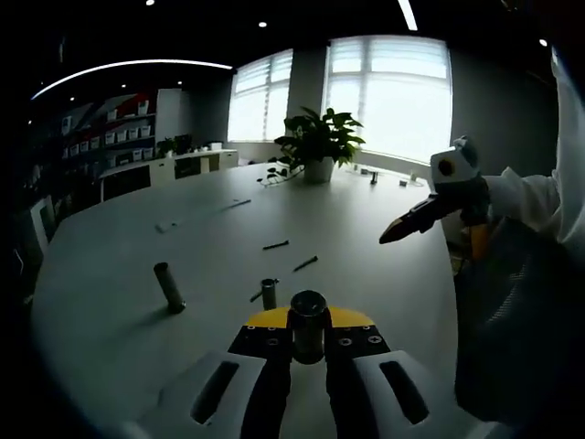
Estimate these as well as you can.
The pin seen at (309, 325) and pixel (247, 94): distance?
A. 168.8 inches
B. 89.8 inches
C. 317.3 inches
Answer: A.
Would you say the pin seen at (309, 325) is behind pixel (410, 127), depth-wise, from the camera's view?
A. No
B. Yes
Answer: A.
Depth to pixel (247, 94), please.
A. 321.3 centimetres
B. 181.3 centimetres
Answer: A.
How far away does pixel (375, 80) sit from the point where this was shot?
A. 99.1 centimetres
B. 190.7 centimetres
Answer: B.
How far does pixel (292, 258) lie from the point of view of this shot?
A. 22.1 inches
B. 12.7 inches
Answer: B.
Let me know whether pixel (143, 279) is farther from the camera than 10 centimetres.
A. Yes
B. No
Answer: A.
